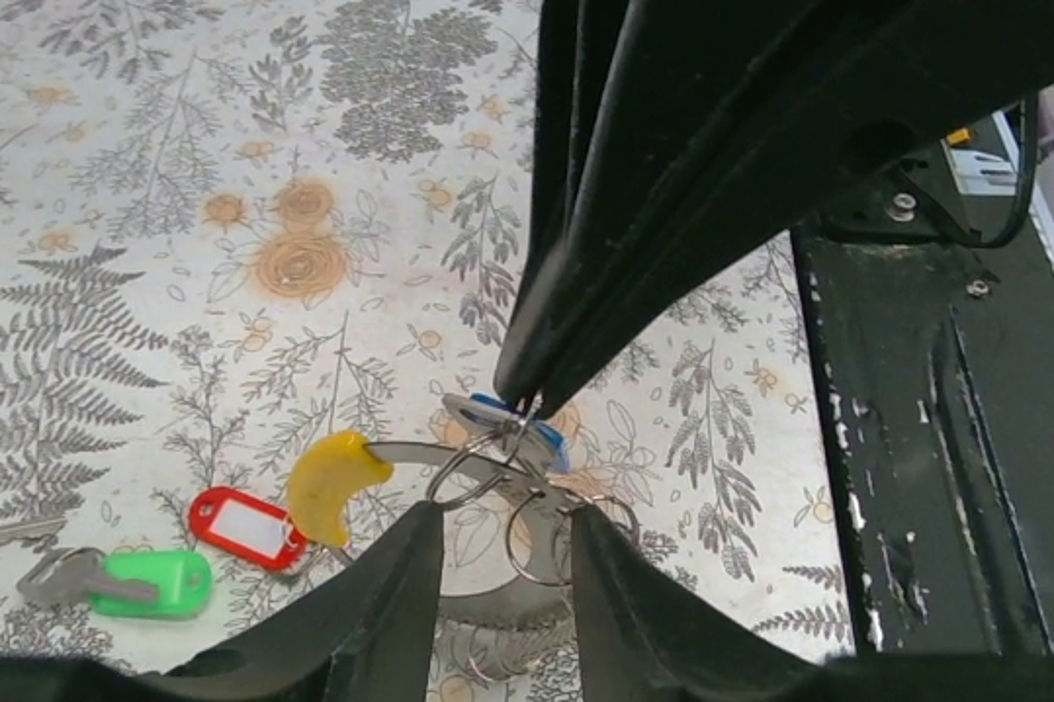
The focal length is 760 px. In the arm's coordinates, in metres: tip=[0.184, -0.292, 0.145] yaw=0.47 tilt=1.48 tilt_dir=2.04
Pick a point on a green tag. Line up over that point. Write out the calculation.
Green tag: pixel (178, 575)
Where the gripper would land: (504, 693)
Error right in the image ~ -0.114 m
Error up in the image ~ 0.036 m
Image right, in the arm's axes = (cos(yaw), sin(yaw)) = (cos(0.47), sin(0.47)) = (0.892, 0.453)
Image up, in the arm's axes = (-sin(yaw), cos(yaw)) = (-0.453, 0.892)
Move = error right * image right + error up * image up = -0.114 * (0.892, 0.453) + 0.036 * (-0.453, 0.892) = (-0.118, -0.020) m
Target = tip + move = (0.184, -0.292) + (-0.118, -0.020) = (0.066, -0.312) m
Length of the move = sqrt((-0.118)**2 + (-0.020)**2) = 0.120 m
Already lined up (within 0.02 m)? 0.120 >= 0.02, so no
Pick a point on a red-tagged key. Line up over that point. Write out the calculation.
Red-tagged key: pixel (231, 519)
Where the gripper would land: (504, 693)
Error right in the image ~ -0.102 m
Error up in the image ~ 0.061 m
Image right, in the arm's axes = (cos(yaw), sin(yaw)) = (cos(0.47), sin(0.47)) = (0.892, 0.453)
Image up, in the arm's axes = (-sin(yaw), cos(yaw)) = (-0.453, 0.892)
Move = error right * image right + error up * image up = -0.102 * (0.892, 0.453) + 0.061 * (-0.453, 0.892) = (-0.119, 0.008) m
Target = tip + move = (0.184, -0.292) + (-0.119, 0.008) = (0.065, -0.284) m
Length of the move = sqrt((-0.119)**2 + 0.008**2) = 0.119 m
Already lined up (within 0.02 m)? 0.119 >= 0.02, so no
